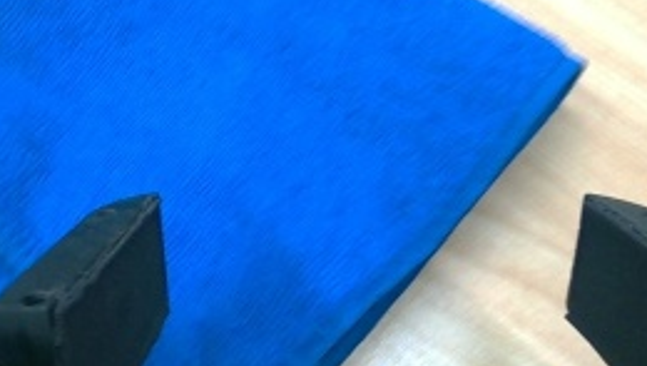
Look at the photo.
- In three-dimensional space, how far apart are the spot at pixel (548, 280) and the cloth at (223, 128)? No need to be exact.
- About 9 centimeters.
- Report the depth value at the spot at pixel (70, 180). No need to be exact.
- Maybe 13 centimeters.
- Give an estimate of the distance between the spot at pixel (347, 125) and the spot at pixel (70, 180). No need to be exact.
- Roughly 7 centimeters in a straight line.
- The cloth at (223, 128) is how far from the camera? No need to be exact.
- About 15 centimeters from the camera.
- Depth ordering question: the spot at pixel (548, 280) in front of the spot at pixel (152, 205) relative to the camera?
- nope
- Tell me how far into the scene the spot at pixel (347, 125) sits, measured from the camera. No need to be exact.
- Approximately 14 centimeters.
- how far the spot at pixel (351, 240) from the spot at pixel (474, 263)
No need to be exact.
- About 3 centimeters.
